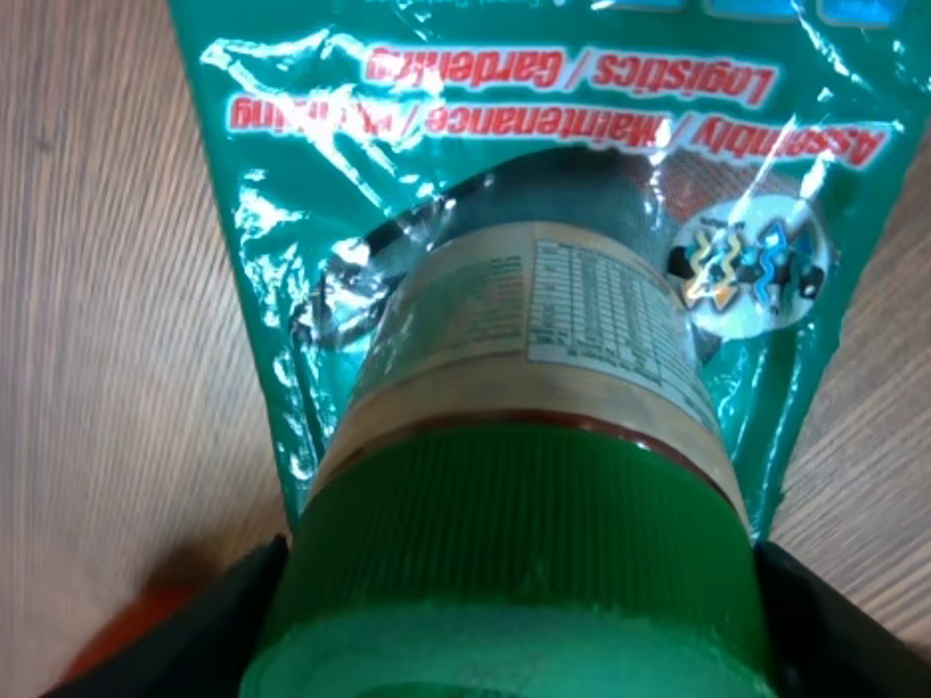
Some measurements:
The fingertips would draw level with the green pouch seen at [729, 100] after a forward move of 4.5 cm.
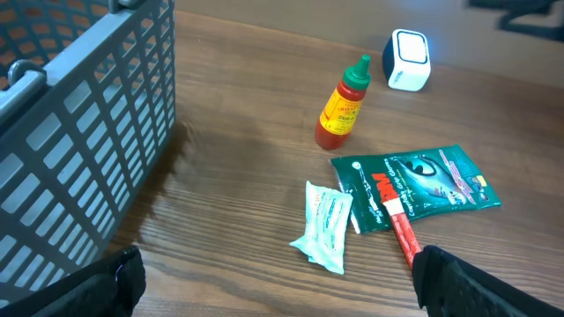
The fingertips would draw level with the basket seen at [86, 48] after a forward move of 13.0 cm.
